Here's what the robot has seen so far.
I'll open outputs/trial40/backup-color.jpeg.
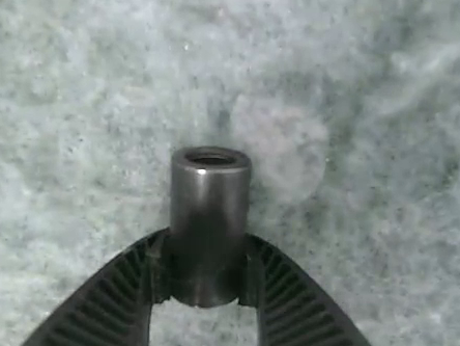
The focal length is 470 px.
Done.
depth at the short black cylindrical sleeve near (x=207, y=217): 10.9 cm
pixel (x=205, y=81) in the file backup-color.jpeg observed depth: 12.6 cm
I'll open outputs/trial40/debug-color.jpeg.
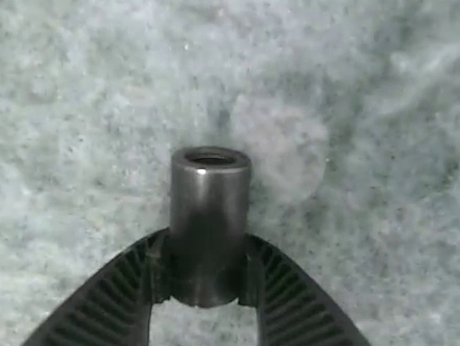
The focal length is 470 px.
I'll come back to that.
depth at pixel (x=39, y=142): 12.8 cm
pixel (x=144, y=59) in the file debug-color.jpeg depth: 12.6 cm
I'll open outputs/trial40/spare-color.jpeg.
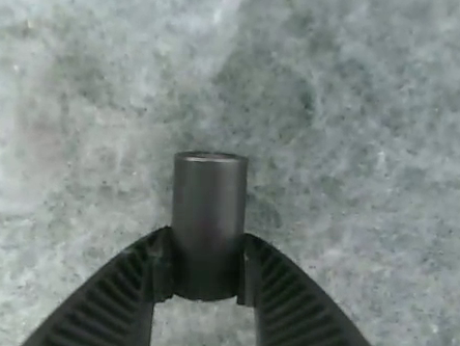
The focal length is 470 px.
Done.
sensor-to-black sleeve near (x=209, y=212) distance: 11.6 cm
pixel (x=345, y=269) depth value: 13.6 cm
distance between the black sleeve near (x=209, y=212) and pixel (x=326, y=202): 3.6 cm
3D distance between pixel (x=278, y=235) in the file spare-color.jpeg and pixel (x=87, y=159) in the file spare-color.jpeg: 5.8 cm
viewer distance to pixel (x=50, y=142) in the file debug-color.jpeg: 12.8 cm
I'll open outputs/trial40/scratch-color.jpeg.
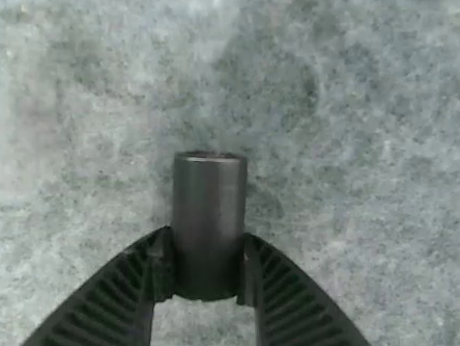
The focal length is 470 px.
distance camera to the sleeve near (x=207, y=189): 11.4 cm
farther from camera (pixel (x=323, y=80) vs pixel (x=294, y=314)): Pixel (x=323, y=80)
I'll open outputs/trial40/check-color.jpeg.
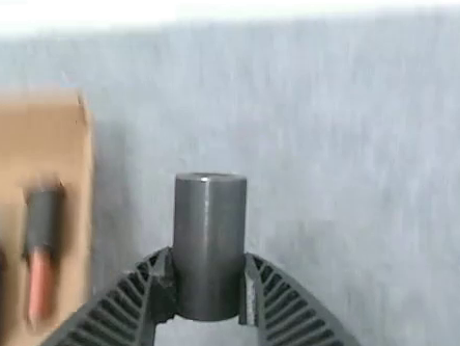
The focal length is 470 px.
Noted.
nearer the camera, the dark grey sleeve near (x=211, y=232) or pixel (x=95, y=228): The dark grey sleeve near (x=211, y=232)
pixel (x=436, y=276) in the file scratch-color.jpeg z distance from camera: 13.3 cm
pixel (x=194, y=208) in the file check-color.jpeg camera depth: 11.5 cm
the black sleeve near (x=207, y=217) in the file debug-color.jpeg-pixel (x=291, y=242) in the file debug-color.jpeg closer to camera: The black sleeve near (x=207, y=217) in the file debug-color.jpeg
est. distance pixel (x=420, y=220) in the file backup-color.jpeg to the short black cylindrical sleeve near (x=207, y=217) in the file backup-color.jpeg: 6.3 cm
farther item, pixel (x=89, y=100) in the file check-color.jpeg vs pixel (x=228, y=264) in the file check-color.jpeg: Pixel (x=89, y=100) in the file check-color.jpeg
